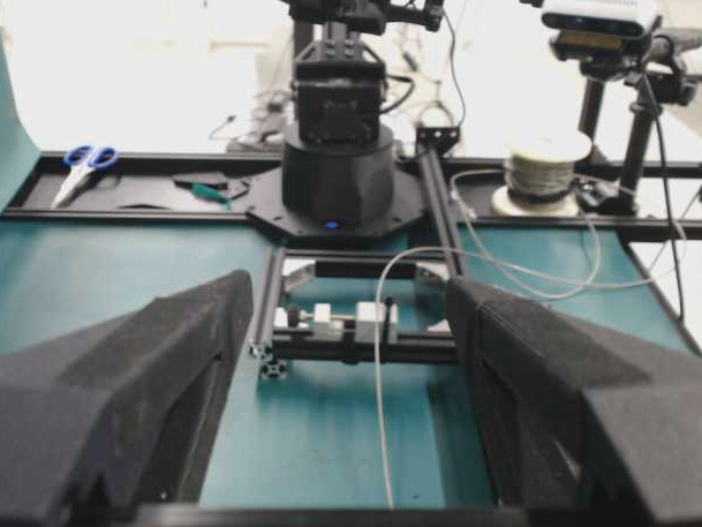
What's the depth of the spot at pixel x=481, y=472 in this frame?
approximately 51.2 centimeters
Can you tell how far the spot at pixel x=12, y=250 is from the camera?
approximately 74.2 centimeters
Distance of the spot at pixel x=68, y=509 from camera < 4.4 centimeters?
no
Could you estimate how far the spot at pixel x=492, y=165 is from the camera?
approximately 94.9 centimeters
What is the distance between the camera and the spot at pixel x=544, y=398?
approximately 11.1 centimeters
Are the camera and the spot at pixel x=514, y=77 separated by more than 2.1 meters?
yes
